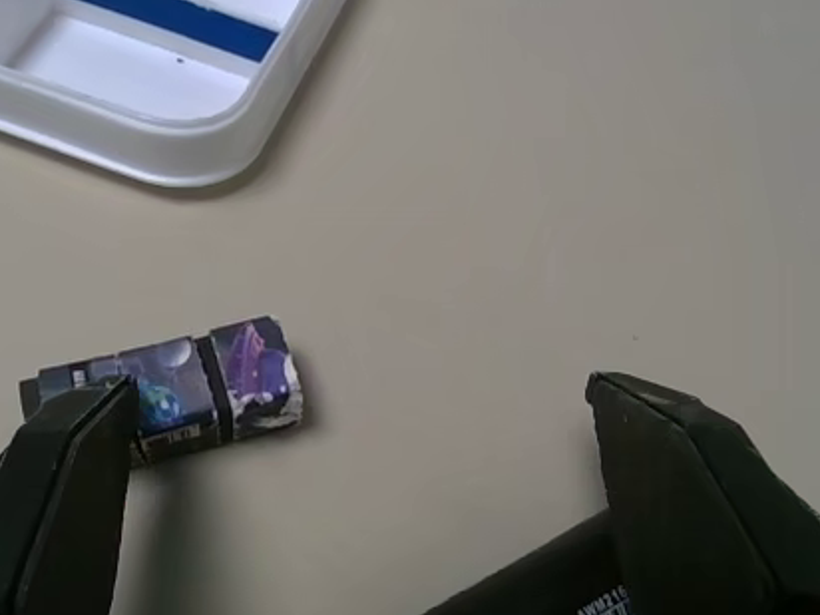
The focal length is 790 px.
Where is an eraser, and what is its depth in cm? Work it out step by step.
Position in the image: (215, 389)
Edges: (149, 345), (175, 454)
Size in pixels = √((175 - 149)² + (454 - 345)²) = 112 px
Actual size ≈ 1.8 cm
Depth = focal length · actual size / size in pixels = 790 · 1.8 / 112 = 12.7 cm
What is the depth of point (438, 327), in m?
0.142
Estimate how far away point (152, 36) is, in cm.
17.4
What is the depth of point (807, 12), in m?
0.187
